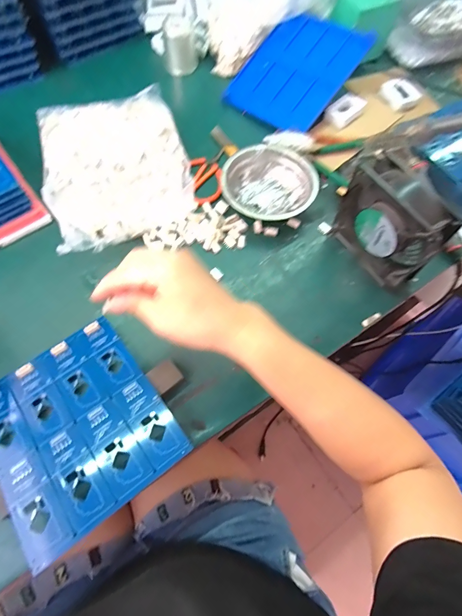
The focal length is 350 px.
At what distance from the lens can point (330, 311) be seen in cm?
43.2

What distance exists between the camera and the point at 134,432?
1.123ft

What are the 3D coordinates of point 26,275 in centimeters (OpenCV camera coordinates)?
(-26.3, -4.2, 44.3)

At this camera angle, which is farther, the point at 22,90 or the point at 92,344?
the point at 22,90

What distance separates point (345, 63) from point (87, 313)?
547mm

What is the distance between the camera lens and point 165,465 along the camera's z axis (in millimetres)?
325

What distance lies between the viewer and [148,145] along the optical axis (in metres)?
0.495

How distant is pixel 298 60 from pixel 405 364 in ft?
2.463

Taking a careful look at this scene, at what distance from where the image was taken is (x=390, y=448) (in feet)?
0.964

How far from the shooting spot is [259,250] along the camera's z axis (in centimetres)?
46.6

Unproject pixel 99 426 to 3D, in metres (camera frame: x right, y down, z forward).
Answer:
(-0.132, 0.118, 0.347)

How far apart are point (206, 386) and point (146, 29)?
2.271 feet

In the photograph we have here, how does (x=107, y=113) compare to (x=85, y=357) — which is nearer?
(x=85, y=357)

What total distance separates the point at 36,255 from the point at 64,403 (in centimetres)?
20.6

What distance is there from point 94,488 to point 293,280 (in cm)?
31.8

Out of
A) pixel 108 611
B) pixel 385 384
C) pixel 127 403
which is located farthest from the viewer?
pixel 385 384

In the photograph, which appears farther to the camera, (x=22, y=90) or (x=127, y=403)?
(x=22, y=90)

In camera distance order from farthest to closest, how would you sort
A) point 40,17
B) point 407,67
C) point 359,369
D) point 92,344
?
point 359,369
point 407,67
point 40,17
point 92,344

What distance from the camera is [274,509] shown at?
0.514 m

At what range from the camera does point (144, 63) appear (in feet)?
2.152

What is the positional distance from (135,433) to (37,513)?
4.13 inches

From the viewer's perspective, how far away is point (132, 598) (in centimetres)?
22.3

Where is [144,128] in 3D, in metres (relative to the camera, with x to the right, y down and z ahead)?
(-0.126, -0.260, 0.501)
